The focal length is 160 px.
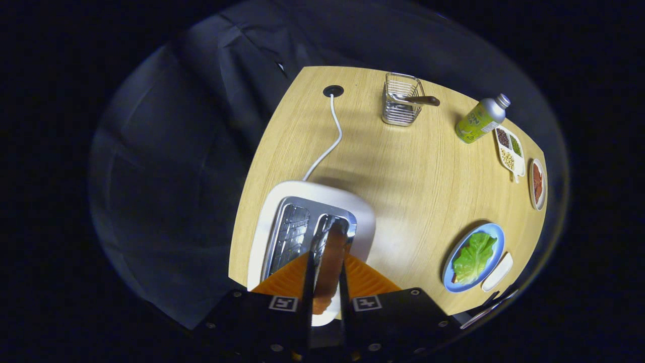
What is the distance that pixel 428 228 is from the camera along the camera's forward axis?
11.40 inches

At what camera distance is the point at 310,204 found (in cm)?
17.5

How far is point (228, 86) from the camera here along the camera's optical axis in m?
0.49

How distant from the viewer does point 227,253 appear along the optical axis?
0.56 metres

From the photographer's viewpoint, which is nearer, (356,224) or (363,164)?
(356,224)

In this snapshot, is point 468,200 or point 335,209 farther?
point 468,200

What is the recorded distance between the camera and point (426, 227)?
29.1cm

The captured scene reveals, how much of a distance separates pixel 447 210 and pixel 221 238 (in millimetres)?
759

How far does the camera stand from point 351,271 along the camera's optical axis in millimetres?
104

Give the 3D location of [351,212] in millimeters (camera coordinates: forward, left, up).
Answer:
(163, -25, -27)

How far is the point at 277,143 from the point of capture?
400 mm

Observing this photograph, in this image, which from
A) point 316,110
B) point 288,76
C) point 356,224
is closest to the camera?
point 356,224

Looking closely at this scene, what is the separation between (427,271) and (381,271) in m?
0.11

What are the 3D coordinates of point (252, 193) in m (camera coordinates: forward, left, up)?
(0.391, 0.189, -0.015)

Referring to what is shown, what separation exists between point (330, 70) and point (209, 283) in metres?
1.03

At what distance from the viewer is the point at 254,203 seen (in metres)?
0.38

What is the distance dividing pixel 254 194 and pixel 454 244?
19.67 inches
